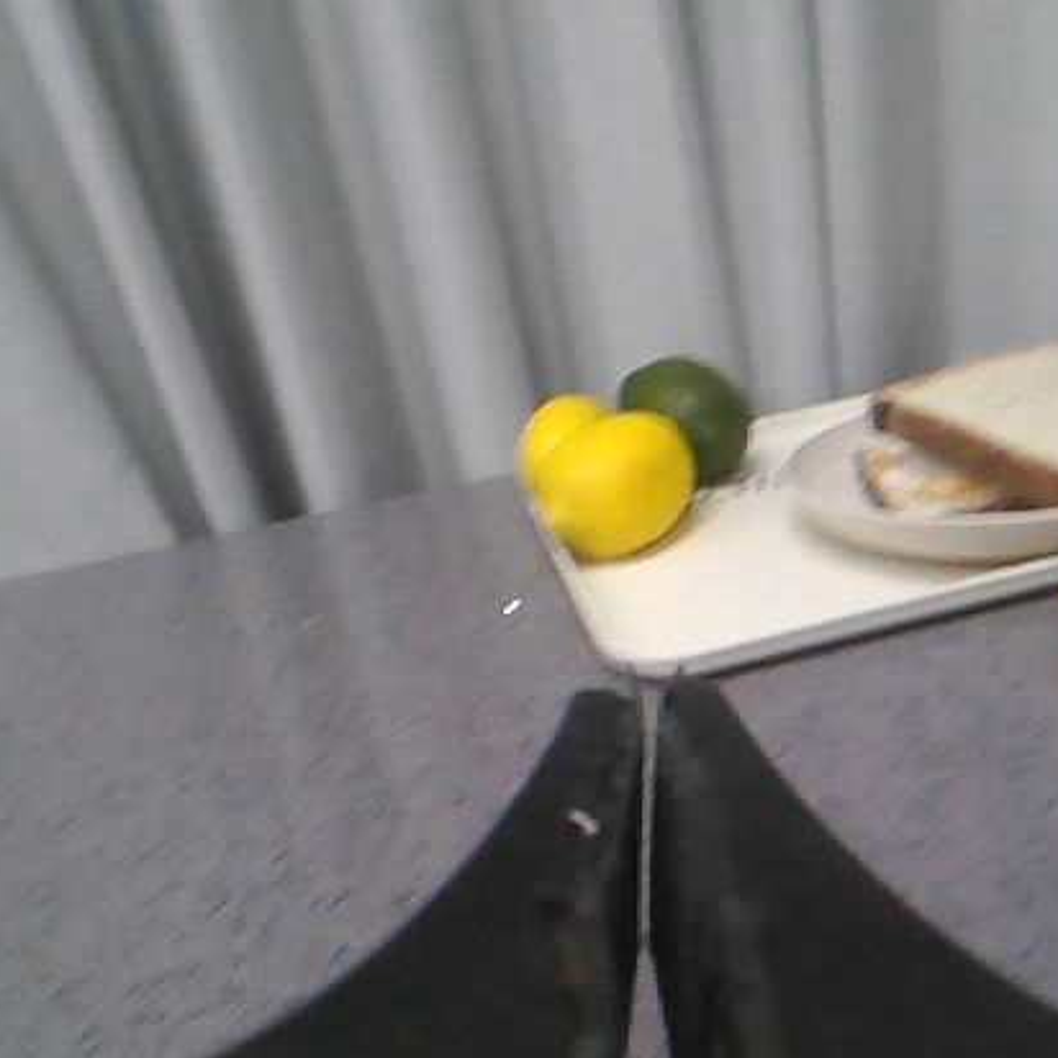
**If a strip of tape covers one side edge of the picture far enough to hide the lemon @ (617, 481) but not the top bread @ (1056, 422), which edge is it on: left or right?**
Left

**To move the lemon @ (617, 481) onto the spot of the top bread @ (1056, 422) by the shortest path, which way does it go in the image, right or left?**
Right

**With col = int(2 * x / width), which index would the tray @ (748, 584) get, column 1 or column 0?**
Column 1

